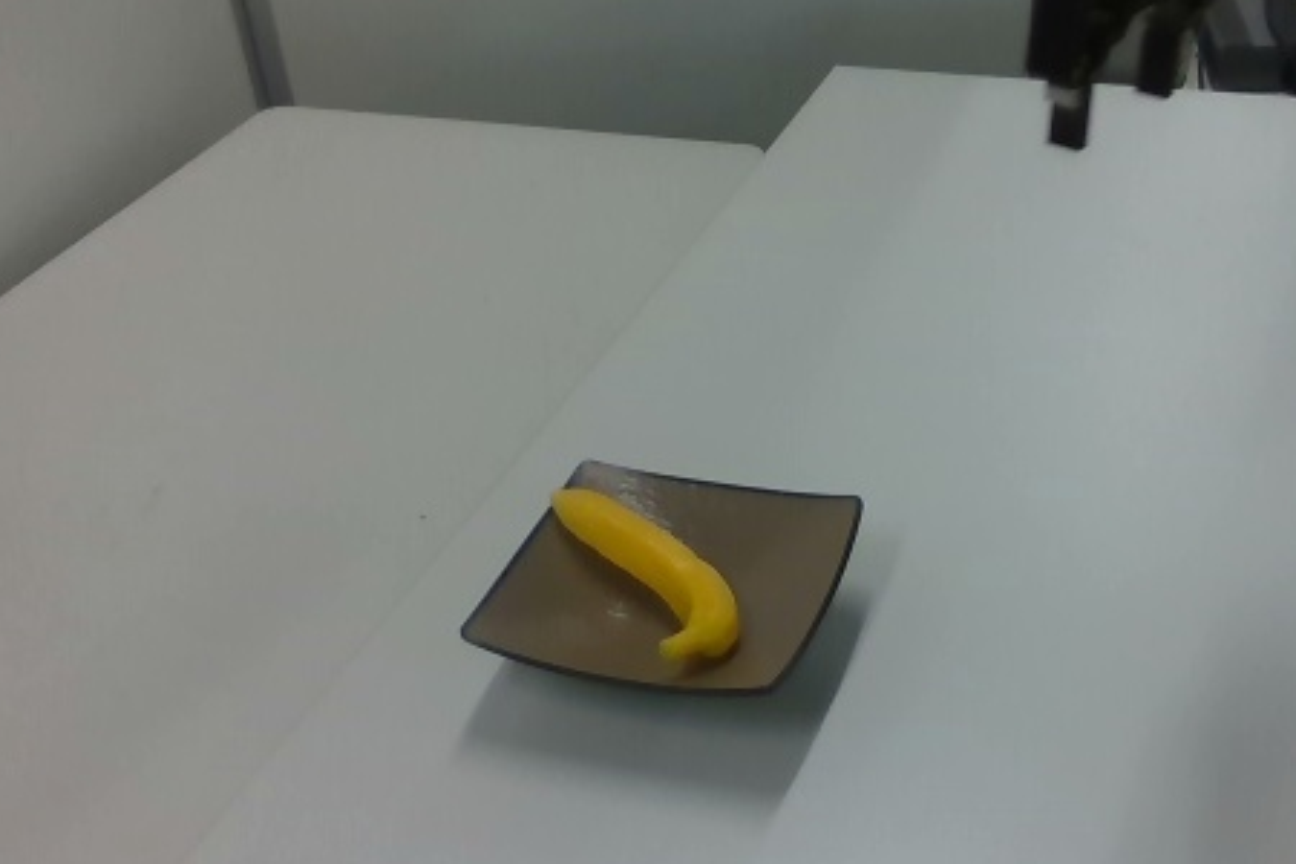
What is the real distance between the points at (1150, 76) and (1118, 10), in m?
0.099
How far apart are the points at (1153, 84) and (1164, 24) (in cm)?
3.5
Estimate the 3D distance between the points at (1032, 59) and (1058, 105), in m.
0.034
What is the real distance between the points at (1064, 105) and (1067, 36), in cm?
4.6
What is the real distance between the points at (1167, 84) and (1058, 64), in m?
0.123
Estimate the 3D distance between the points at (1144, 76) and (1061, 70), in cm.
12.6
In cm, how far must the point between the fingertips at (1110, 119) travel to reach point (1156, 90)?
4.4
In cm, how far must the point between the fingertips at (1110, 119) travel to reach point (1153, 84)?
4.4
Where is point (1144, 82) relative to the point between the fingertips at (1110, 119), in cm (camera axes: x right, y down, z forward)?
2.5, -2.7, 2.4
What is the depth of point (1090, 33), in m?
0.911
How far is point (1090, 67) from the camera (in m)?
0.910
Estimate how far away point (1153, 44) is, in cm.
98.6
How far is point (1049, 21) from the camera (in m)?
0.890
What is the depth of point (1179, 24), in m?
0.967
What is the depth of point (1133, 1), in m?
0.907
